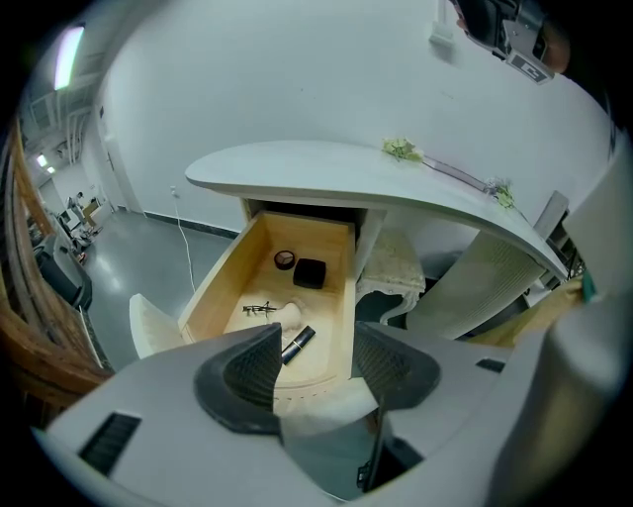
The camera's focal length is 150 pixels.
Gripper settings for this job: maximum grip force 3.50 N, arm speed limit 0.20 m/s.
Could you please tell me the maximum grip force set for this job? The maximum grip force is set to 3.50 N.
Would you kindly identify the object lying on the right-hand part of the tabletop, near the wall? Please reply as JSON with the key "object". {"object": "artificial flowers"}
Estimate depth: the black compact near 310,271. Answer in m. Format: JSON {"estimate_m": 0.323}
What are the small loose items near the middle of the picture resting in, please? An open wooden drawer
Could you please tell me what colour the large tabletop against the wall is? White
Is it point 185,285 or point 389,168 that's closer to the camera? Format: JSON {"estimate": "point 389,168"}
